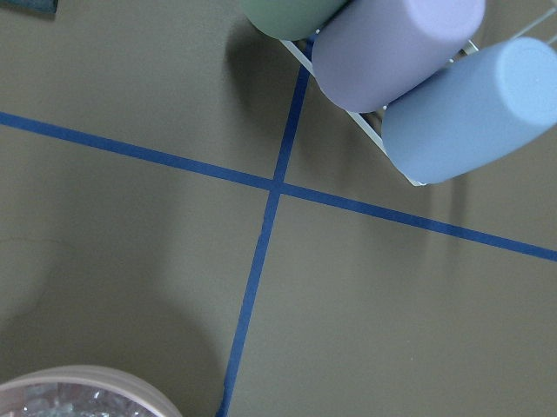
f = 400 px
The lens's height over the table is 36.0 centimetres.
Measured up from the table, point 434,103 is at 11.9 centimetres.
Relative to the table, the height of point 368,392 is 0.0 centimetres.
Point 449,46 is 15.5 centimetres above the table.
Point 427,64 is 14.0 centimetres above the table.
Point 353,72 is 10.4 centimetres above the table.
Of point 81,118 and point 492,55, point 81,118 is lower.
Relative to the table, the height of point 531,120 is 16.2 centimetres.
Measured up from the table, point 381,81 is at 11.4 centimetres.
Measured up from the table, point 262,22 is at 6.6 centimetres.
